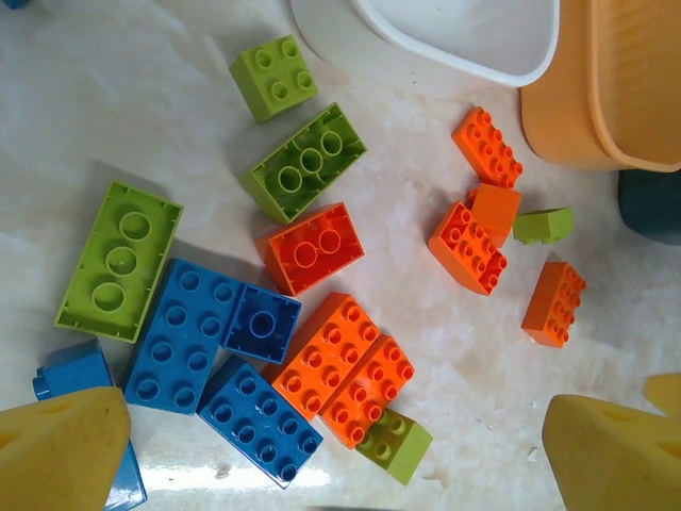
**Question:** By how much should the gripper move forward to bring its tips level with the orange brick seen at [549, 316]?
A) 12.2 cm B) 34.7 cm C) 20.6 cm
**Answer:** C)

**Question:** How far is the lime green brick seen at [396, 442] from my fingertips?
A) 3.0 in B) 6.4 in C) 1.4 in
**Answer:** B)

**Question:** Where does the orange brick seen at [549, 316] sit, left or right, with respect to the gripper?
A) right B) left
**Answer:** A)

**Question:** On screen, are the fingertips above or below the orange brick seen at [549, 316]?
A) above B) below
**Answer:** B)

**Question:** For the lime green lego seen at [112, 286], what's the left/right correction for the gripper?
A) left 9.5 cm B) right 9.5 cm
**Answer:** A)

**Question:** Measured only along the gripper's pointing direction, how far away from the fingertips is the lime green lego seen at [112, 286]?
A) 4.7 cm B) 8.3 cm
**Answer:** B)

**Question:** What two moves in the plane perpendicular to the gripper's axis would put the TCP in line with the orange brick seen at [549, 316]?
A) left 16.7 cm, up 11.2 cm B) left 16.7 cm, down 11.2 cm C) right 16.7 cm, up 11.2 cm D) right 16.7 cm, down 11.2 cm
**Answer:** D)

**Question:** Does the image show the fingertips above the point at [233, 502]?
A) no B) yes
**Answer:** B)

